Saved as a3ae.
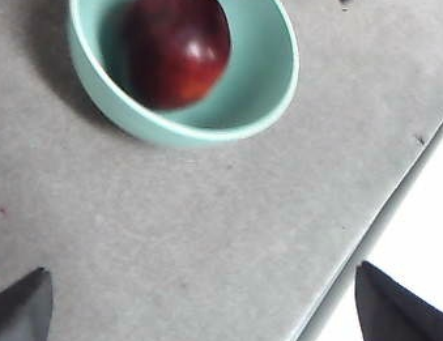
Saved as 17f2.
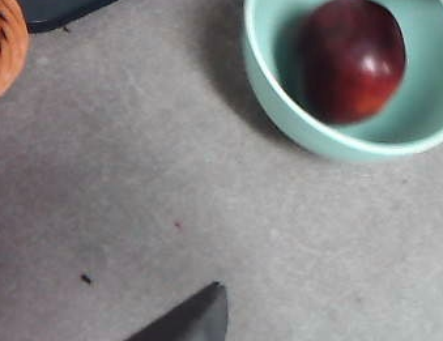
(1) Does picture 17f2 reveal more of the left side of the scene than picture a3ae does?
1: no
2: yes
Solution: 2
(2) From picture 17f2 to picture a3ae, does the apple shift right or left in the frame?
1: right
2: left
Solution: 2
